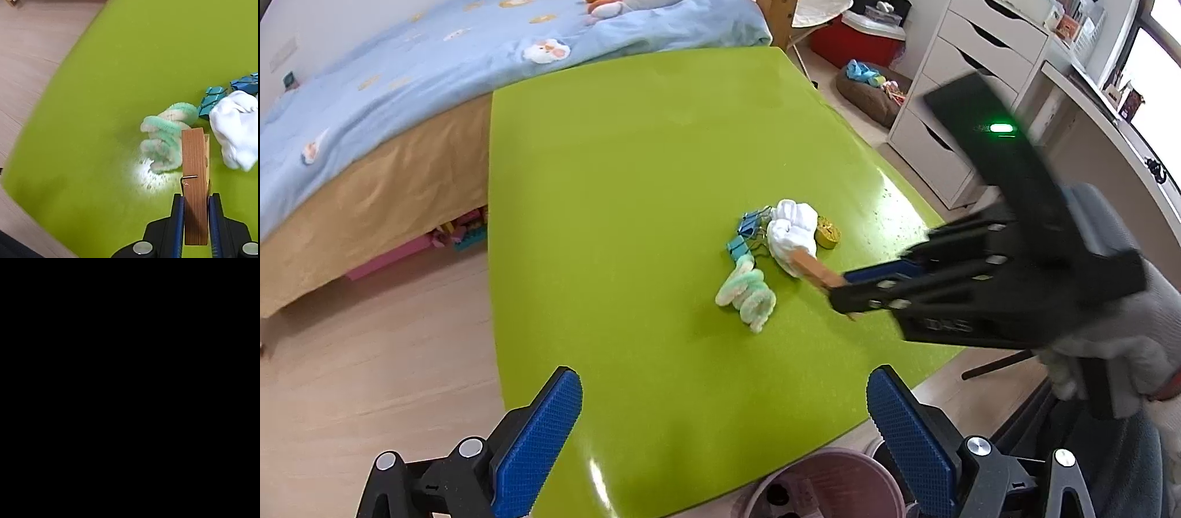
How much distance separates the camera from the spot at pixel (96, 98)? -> 22.4 centimetres.
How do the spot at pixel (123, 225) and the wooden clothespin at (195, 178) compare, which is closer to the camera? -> The wooden clothespin at (195, 178).
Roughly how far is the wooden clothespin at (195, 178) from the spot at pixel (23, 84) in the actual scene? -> 98.7 centimetres.
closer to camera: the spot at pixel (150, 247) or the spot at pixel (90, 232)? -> The spot at pixel (150, 247).
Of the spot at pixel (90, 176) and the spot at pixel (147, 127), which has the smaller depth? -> The spot at pixel (147, 127).
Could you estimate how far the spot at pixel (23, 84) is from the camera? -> 95.0 centimetres.
